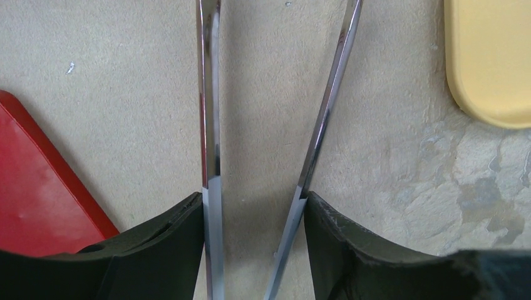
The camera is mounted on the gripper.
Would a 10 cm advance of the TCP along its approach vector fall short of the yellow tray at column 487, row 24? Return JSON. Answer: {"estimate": false}
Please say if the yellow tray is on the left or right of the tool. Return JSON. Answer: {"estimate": "right"}
